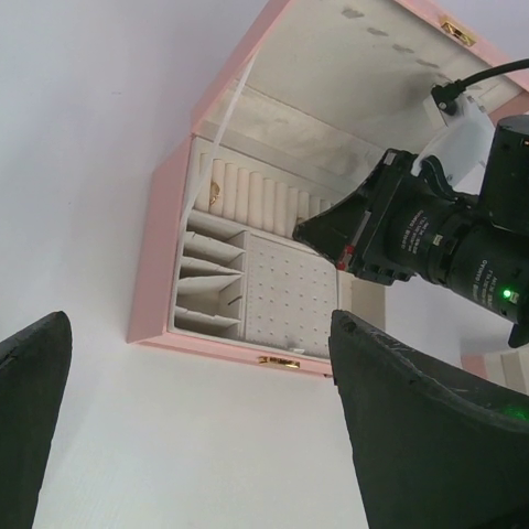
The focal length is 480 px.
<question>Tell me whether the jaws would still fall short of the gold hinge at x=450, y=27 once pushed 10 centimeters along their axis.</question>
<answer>yes</answer>
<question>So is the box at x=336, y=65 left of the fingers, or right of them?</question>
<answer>right</answer>
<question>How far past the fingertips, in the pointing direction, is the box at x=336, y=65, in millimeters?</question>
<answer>262 millimeters</answer>
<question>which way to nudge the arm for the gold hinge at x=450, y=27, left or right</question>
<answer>right</answer>
